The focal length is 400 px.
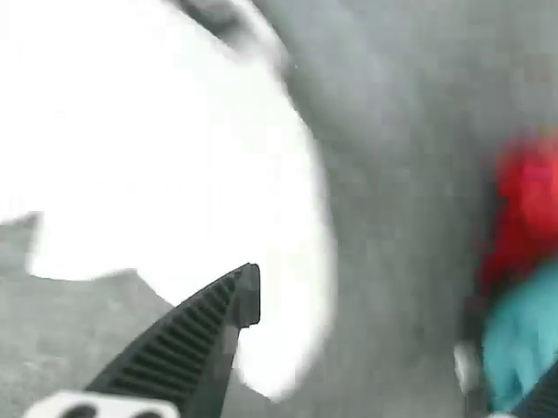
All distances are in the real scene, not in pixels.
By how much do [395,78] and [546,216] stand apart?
0.098m

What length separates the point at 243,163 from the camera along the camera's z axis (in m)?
0.205

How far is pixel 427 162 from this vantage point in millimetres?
215

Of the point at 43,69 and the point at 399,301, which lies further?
the point at 399,301

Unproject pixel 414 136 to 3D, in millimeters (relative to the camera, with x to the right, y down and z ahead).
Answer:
(71, -38, 211)

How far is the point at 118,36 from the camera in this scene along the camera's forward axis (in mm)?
186

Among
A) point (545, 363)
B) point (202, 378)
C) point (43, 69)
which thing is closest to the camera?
point (202, 378)

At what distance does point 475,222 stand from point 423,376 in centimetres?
9.9

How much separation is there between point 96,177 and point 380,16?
0.160 meters

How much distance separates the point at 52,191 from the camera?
0.202m

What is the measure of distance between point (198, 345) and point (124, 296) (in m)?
0.142

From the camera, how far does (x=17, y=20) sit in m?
0.183

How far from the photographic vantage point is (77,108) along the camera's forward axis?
0.188 metres

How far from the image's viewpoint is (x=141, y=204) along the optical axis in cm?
20.8

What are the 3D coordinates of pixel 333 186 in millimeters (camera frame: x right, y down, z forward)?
(29, -12, 215)

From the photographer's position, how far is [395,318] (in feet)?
0.767

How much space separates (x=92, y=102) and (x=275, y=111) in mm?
85

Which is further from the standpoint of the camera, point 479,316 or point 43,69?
point 479,316

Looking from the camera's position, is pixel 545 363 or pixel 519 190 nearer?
pixel 545 363

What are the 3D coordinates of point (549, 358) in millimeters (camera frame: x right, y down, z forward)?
(96, 53, 140)

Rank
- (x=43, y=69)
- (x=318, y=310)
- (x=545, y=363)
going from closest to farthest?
(x=545, y=363) < (x=43, y=69) < (x=318, y=310)

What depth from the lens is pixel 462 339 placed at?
24.0 centimetres

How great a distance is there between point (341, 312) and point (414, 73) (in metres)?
0.135
